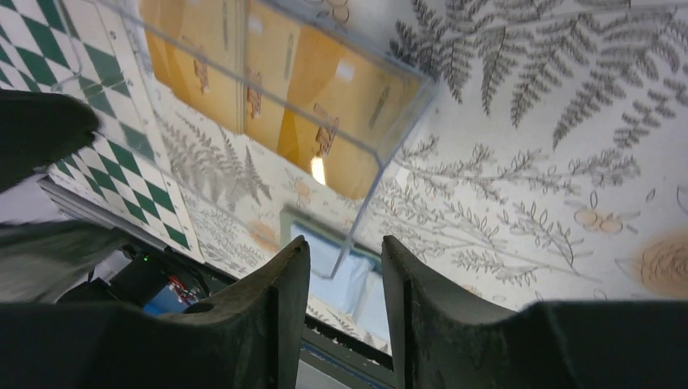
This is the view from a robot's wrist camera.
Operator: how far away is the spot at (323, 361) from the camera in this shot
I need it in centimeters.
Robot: around 46.0 centimeters
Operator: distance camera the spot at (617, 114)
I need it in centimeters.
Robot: around 12.8 centimeters
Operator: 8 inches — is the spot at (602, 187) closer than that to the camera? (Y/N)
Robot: Y
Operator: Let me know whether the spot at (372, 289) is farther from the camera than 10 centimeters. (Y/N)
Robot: Y
